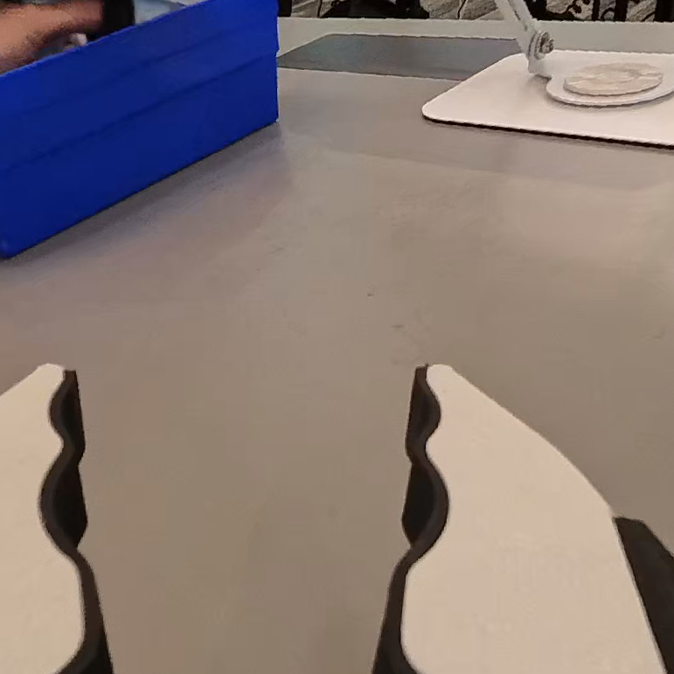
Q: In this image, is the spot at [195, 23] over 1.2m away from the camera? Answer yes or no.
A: no
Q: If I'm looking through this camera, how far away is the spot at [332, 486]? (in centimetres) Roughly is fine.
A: about 25cm
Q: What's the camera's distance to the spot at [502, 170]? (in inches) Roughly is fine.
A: about 18in
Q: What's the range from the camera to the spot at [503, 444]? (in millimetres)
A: about 105mm
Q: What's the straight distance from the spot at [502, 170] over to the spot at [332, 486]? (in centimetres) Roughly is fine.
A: about 28cm
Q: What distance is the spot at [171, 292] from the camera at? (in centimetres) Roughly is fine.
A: about 38cm
